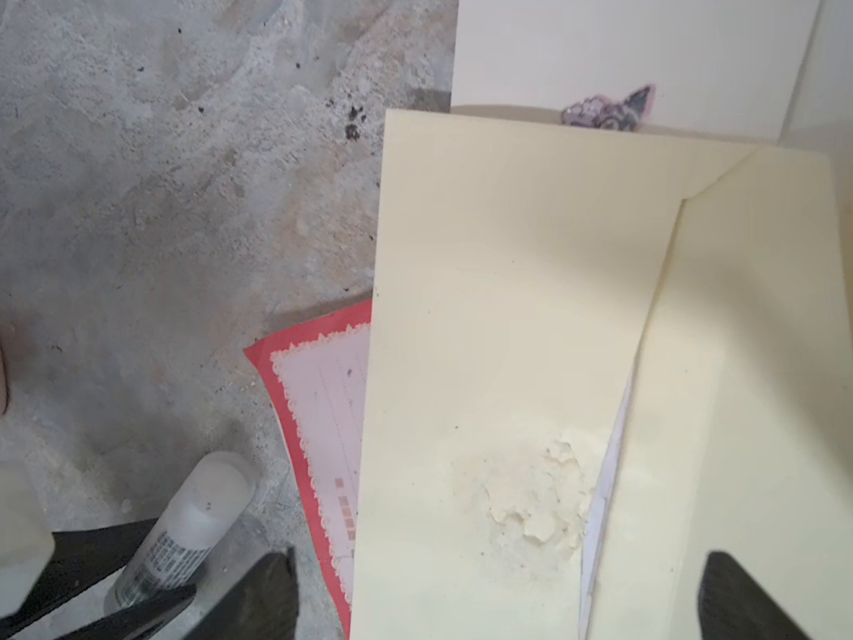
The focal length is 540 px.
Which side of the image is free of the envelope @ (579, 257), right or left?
left
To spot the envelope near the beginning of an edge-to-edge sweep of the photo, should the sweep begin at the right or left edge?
right
